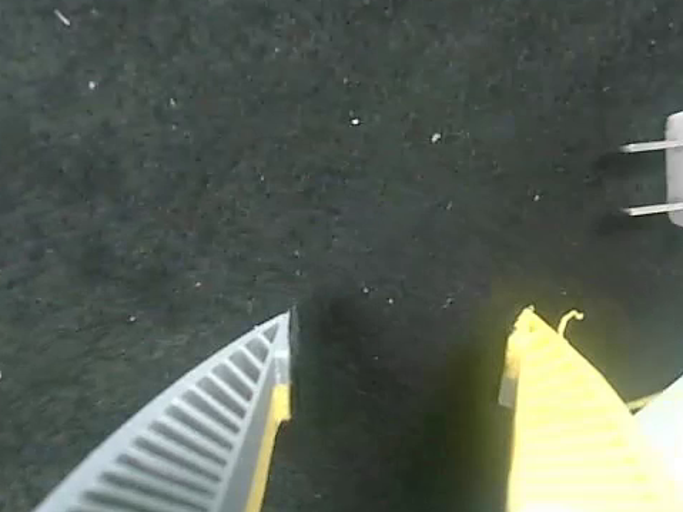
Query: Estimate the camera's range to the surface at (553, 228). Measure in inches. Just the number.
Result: 5.4
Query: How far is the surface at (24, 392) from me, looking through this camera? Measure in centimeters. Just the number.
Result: 13.5
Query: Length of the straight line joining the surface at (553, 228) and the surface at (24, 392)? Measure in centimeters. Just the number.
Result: 11.5
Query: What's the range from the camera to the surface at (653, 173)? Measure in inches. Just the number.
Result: 5.4
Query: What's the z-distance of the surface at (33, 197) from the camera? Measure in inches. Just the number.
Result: 5.0
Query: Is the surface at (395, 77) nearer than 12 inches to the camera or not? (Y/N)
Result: Y
